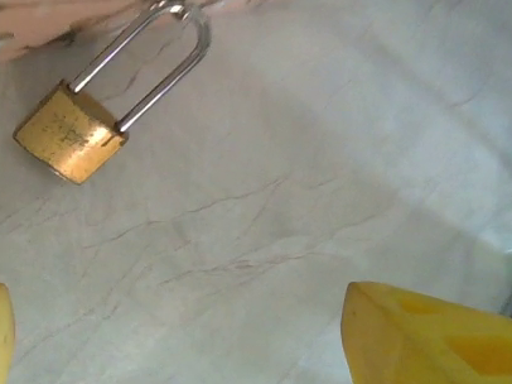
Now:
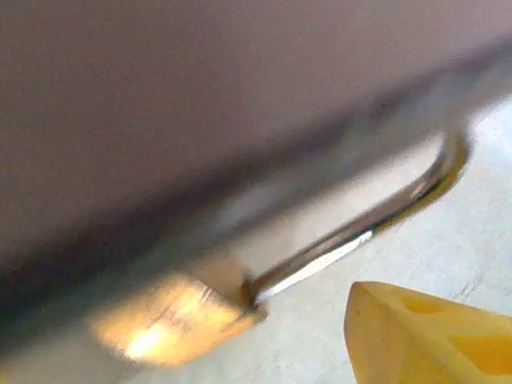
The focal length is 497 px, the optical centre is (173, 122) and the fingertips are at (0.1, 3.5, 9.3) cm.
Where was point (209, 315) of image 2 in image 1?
[94, 132]
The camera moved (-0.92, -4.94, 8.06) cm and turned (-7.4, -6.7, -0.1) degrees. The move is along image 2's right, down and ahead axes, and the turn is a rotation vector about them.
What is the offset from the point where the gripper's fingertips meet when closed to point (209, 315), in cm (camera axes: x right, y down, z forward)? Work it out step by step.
Match in image 1: (94, 132)
Lens distortion: small
Corrected for the turn = (94, 132) rotated by (7.4, 6.7, 0.1) degrees = (153, 68)
Disparity in y = 68 - 315 = -247 px
Pixels from centre = 68 - 122 = -54 px
Depth = (focal length * move down - pixels from centre * move ahead) / disparity = (497 * (-4.94) - (-54) * 8.06) / (-247) = (-2455.18 - (-435.24)) / (-247) = -2019.94 / (-247) = 8.2 cm
Right of the camera = (x - centre x) * depth / focal length = (209 - 173) * 8.2 / 497 = 0.6 cm
Down from the camera = (y - centre y) * depth / focal length = (315 - 122) * 8.2 / 497 = 3.2 cm
From the fingertips = (right, down, depth) - fingertips = (0.6, 3.2, 8.2) - (0.1, 3.5, 9.3) = (0.5, -0.3, -1.1) cm
Is that point where the fingertips would close? yes
